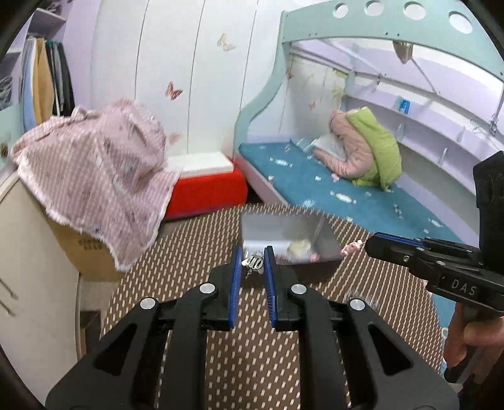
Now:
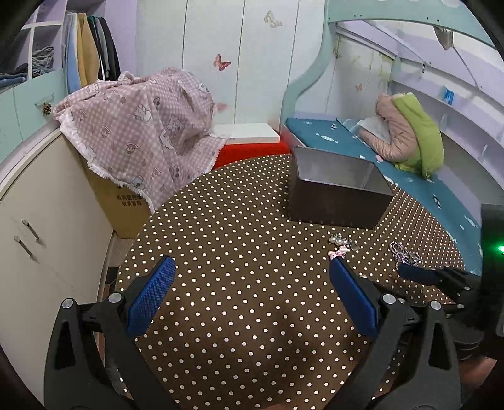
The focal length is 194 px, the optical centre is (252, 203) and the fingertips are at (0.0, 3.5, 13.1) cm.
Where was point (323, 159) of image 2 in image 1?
[269, 224]
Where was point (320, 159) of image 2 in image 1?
[267, 224]
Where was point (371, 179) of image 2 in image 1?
[323, 231]
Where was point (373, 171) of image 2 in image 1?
[324, 224]
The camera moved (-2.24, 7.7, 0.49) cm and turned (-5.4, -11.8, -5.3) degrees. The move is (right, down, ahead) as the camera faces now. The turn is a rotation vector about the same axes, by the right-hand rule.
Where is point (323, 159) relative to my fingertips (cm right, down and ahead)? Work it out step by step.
In image 1: (269, 224)
Lens distortion: small
With the camera's turn undone = (269, 224) rotated by (5.4, 11.8, 5.3) degrees = (309, 209)
Shift in y = 209 - 159 = 50 px
Pixels from centre = 209 - 203 = 6 px
Depth = (focal length × move down - pixels from centre × move ahead) / shift = (194 × 7.7 - 6 × 0.49) / 50 = (1493.8 - 2.94) / 50 = 1490.86 / 50 = 29.8 cm
Right of the camera ≈ 11.6 cm
Down from the camera ≈ -7.1 cm
From the fingertips = (right, down, depth) - fingertips = (11.6, -7.1, 29.8) - (0.0, 3.5, 13.1) = (11.6, -10.6, 16.7) cm
Between the fingers? no
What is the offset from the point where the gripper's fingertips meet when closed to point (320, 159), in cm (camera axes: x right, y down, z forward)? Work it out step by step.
In image 1: (267, 224)
Lens distortion: small
With the camera's turn undone = (267, 224) rotated by (5.4, 11.8, 5.3) degrees = (307, 209)
Shift in y = 209 - 159 = 50 px
Pixels from centre = 209 - 203 = 6 px
Depth = (focal length × move down - pixels from centre × move ahead) / shift = (194 × 7.7 - 6 × 0.49) / 50 = (1493.8 - 2.94) / 50 = 1490.86 / 50 = 29.8 cm
Right of the camera ≈ 11.2 cm
Down from the camera ≈ -7.1 cm
From the fingertips = (right, down, depth) - fingertips = (11.2, -7.1, 29.8) - (0.0, 3.5, 13.1) = (11.2, -10.6, 16.7) cm
Between the fingers? no
